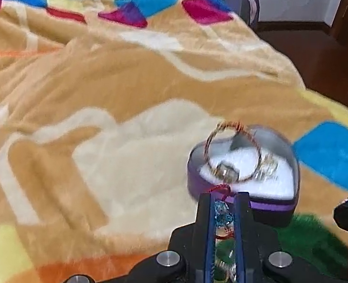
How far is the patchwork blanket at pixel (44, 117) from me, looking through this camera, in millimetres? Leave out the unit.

311

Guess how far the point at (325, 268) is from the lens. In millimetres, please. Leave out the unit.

200

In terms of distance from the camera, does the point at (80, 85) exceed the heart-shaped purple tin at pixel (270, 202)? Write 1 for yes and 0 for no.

1

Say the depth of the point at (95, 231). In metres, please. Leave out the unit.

0.229

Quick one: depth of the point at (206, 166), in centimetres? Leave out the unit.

25.5

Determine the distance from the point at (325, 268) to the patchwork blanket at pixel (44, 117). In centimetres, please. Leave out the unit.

31.8

